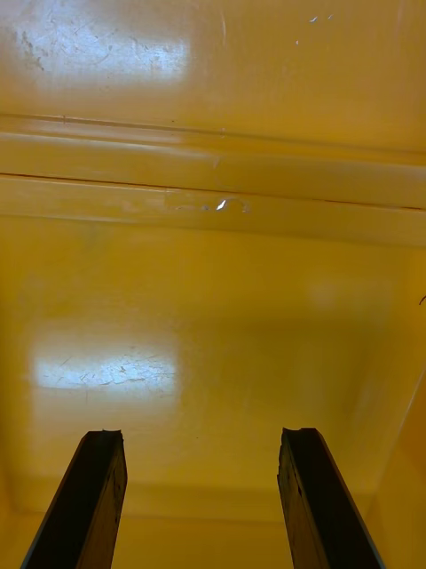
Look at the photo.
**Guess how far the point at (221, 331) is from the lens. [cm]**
About 22.3 centimetres.

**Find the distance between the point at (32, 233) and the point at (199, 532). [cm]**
Roughly 27.5 centimetres in a straight line.

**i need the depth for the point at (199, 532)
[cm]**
29.1 centimetres.

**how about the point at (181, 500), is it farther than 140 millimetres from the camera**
Yes.

